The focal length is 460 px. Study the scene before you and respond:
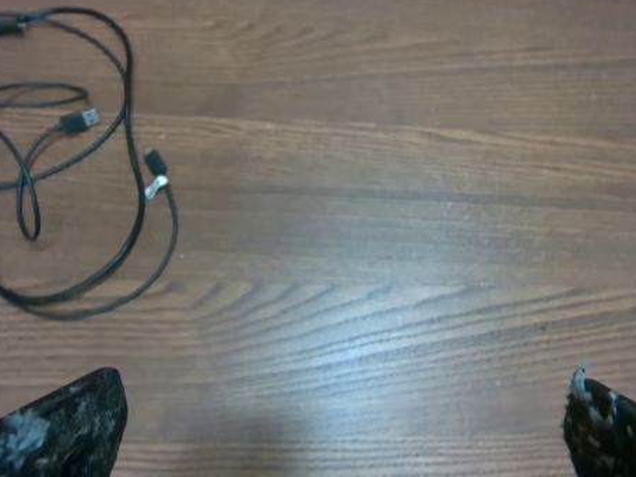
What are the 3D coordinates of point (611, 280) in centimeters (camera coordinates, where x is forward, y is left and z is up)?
(39.9, -27.2, -3.9)

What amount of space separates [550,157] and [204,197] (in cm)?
34.0

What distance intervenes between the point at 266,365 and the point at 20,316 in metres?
0.192

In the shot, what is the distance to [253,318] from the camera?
1.221ft

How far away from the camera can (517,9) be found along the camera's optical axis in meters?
0.518

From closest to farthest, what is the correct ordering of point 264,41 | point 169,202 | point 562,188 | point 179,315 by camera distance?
point 179,315 → point 169,202 → point 562,188 → point 264,41

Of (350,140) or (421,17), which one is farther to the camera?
(421,17)

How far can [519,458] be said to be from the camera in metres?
0.342

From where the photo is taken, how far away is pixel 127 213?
1.310ft

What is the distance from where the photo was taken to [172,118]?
43.6cm

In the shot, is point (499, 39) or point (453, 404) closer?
point (453, 404)

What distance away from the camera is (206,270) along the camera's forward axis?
38.5cm

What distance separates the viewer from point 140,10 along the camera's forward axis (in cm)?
48.2

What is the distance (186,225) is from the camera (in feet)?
1.305

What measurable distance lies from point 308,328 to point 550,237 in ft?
0.790

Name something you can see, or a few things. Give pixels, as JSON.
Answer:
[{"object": "thin black cables", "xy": [78, 120]}]

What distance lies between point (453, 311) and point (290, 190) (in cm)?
17.9

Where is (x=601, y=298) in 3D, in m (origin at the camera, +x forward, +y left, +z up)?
(0.392, -0.257, -0.055)
